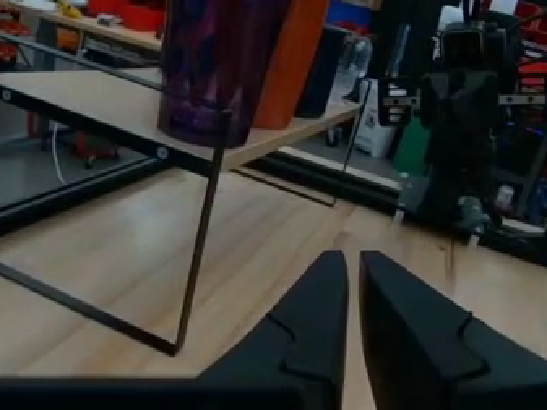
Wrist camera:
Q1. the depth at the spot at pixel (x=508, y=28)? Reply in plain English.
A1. Estimated at 22.5 in.

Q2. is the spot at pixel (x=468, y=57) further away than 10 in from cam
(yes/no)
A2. yes

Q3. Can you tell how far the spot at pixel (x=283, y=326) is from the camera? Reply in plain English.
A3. That's 2.8 in.

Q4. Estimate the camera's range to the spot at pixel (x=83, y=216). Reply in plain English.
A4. 21.0 in.

